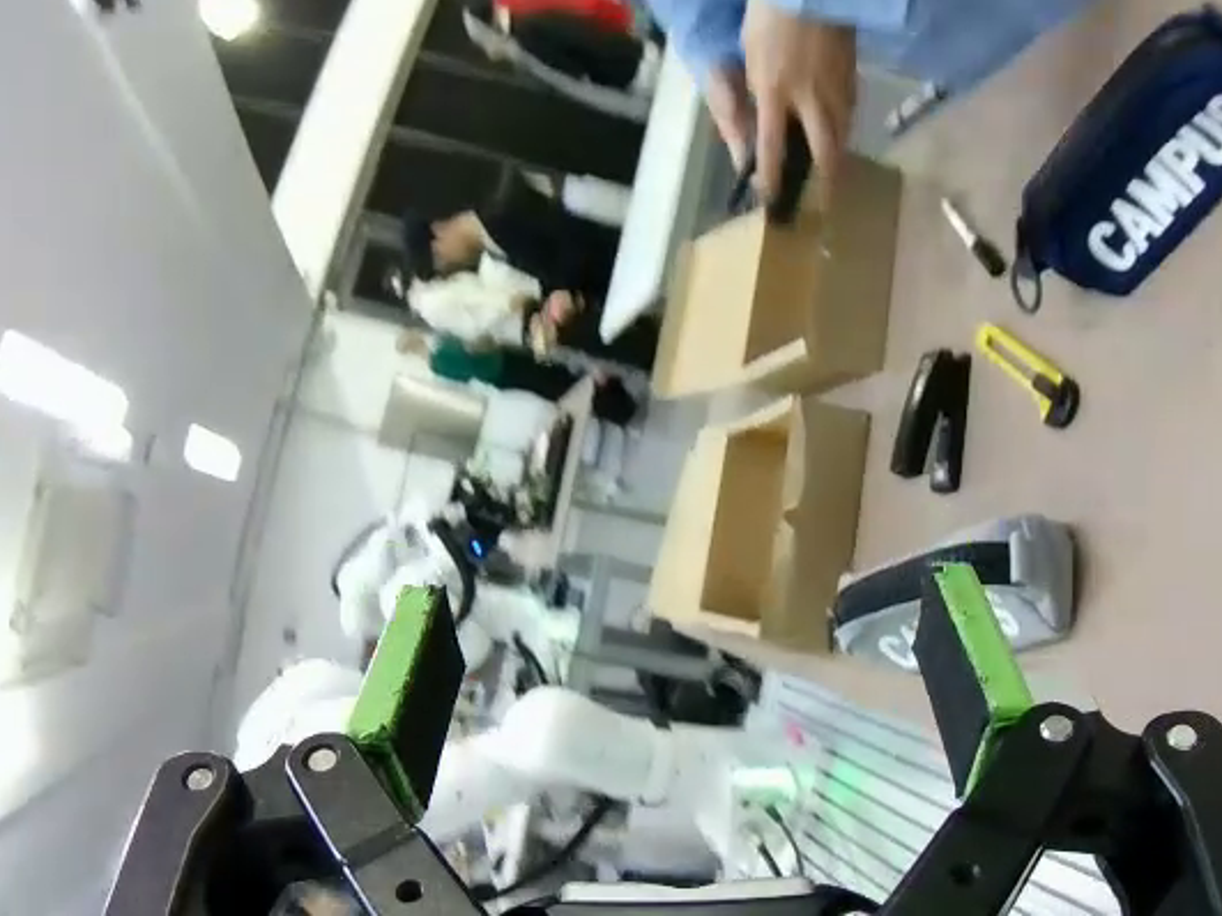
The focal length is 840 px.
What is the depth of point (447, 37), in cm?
564.5
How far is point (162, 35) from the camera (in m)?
2.564
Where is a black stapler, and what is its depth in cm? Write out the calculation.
Location: (935, 415)
Edge pixels: (926, 469), (938, 350)
Span in pixels = sqrt((938 - 926)^2 + (469 - 350)^2) = 120 px
True span: about 10.0 cm
Depth = focal length * true span / span in pixels = 840 * 10.0 / 120 = 70.0 cm
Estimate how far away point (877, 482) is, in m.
0.777
